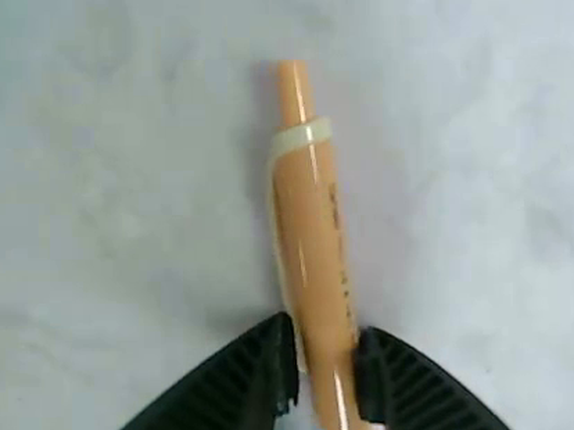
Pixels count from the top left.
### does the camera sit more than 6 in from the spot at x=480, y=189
No

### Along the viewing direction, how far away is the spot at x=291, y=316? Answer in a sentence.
By my estimate, the spot at x=291, y=316 is 4.7 in from the camera.

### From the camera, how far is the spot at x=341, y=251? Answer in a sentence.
Measured from the camera, the spot at x=341, y=251 is 4.5 in away.

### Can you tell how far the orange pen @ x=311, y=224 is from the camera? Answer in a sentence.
The estimated depth of the orange pen @ x=311, y=224 from the camera is 4.4 in.

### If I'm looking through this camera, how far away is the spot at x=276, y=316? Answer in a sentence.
Along the camera's viewing axis, the spot at x=276, y=316 is 4.6 in out.

